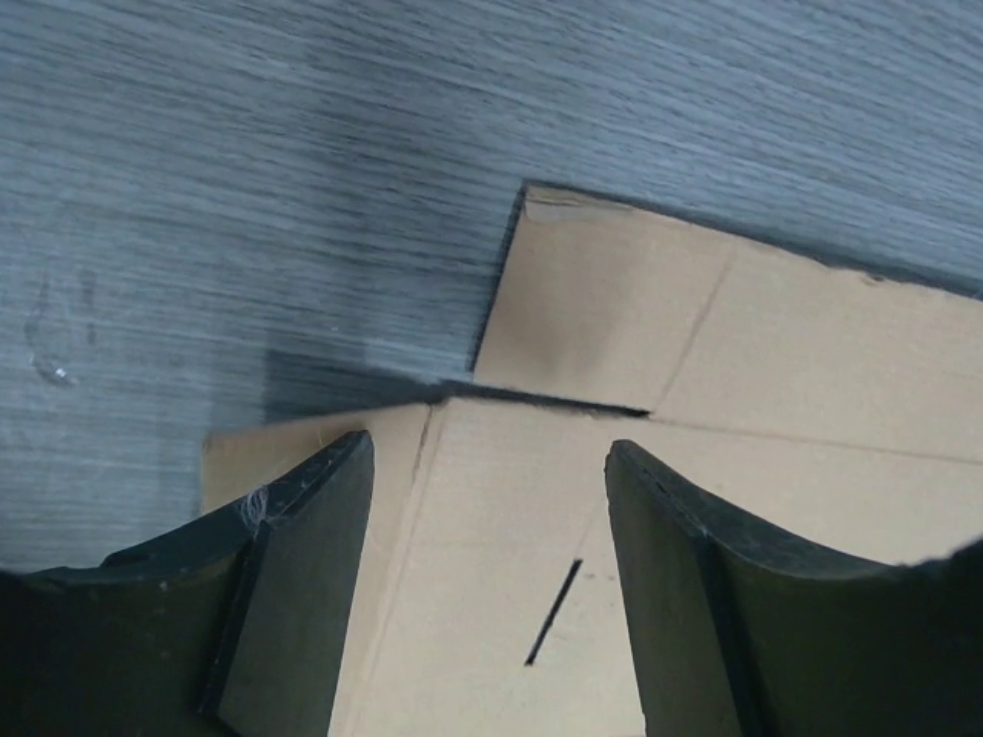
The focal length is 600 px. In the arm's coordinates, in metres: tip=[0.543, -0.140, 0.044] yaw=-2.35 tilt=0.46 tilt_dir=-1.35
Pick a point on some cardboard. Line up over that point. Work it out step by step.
Cardboard: pixel (810, 392)
Where the gripper would land: (462, 393)
Offset right in the image ≈ 0.116 m
Offset up in the image ≈ -0.013 m
Image right, in the arm's axes = (cos(yaw), sin(yaw)) = (cos(-2.35), sin(-2.35)) = (-0.703, -0.711)
Image up, in the arm's axes = (-sin(yaw), cos(yaw)) = (0.711, -0.703)
Move = offset right × image right + offset up × image up = 0.116 × (-0.703, -0.711) + (-0.013) × (0.711, -0.703) = (-0.091, -0.073) m
New position = tip + move = (0.543, -0.140) + (-0.091, -0.073) = (0.452, -0.213) m
Length of the move = √((-0.091)² + (-0.073)²) = 0.117 m
Lined up to begin with (within 0.02 m)? 0.117 ≥ 0.02, so no
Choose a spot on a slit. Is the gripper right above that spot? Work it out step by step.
Slit: pixel (578, 561)
Where the gripper would land: (462, 393)
Offset right in the image ≈ 0.040 m
Offset up in the image ≈ -0.073 m
Image right, in the arm's axes = (cos(yaw), sin(yaw)) = (cos(-2.35), sin(-2.35)) = (-0.703, -0.711)
Image up, in the arm's axes = (-sin(yaw), cos(yaw)) = (0.711, -0.703)
Move = offset right × image right + offset up × image up = 0.040 × (-0.703, -0.711) + (-0.073) × (0.711, -0.703) = (-0.080, 0.023) m
New position = tip + move = (0.543, -0.140) + (-0.080, 0.023) = (0.463, -0.117) m
Length of the move = √((-0.080)² + 0.023²) = 0.083 m
Lined up (within 0.02 m)? 0.083 ≥ 0.02, so no
